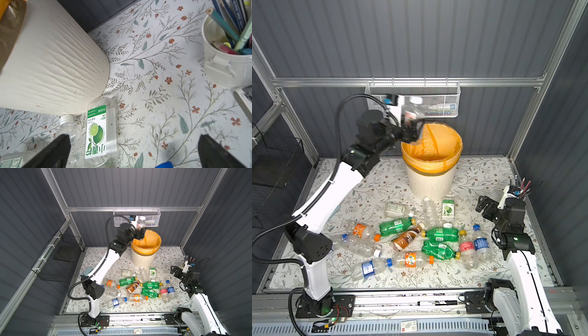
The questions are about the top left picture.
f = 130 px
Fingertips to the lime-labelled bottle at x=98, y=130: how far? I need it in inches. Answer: 8.6 inches
